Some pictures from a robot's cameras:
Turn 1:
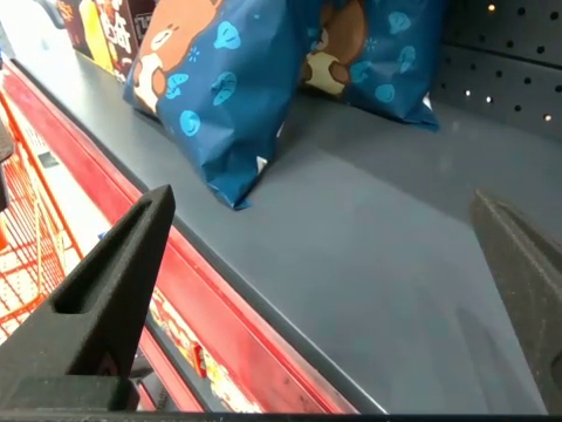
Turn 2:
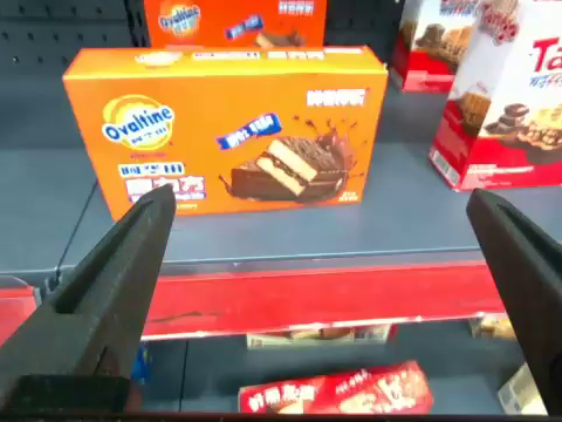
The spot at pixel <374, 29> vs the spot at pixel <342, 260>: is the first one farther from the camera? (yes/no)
Yes.

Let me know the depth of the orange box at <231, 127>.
It's about 24.4 cm away.

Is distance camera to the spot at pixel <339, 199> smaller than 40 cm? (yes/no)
Yes.

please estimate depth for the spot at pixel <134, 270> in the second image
I'd say 9.1 cm.

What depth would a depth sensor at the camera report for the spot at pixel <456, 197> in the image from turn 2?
About 30.1 cm.

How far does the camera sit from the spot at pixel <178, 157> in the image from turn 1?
Around 31.4 cm.

